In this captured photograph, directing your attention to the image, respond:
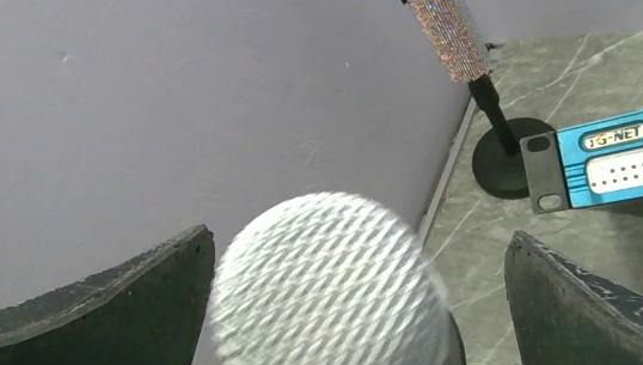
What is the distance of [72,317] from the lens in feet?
0.283

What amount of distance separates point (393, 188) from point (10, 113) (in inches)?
15.90

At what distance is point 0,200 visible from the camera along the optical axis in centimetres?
33.0

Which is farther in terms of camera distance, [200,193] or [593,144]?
[200,193]

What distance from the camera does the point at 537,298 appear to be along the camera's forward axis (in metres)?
0.113

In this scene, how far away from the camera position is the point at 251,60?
0.453 m

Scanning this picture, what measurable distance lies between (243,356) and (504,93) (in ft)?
2.135

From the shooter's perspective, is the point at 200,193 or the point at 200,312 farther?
the point at 200,193

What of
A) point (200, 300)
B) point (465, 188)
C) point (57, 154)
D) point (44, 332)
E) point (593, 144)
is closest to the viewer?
point (44, 332)

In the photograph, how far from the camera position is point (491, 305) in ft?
1.725

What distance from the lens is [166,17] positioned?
39.4 cm

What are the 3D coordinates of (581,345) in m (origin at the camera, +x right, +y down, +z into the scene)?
(0.047, 0.029, 0.088)

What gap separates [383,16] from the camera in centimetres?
58.1

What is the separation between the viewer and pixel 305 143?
508 mm

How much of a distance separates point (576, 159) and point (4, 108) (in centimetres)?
32.9

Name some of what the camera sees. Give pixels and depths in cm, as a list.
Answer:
- microphone (324, 322): 9.0 cm

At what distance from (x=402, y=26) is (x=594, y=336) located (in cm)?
57.0

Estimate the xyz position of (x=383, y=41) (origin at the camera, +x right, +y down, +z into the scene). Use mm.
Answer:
(72, -162, 585)
